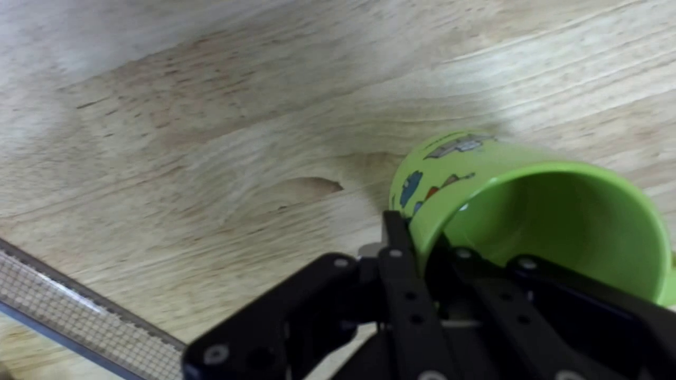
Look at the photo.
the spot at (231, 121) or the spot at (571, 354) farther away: The spot at (231, 121).
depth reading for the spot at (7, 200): 9.1 inches.
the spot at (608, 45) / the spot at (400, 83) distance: 4.2 inches.
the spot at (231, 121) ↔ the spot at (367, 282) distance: 5.2 inches.
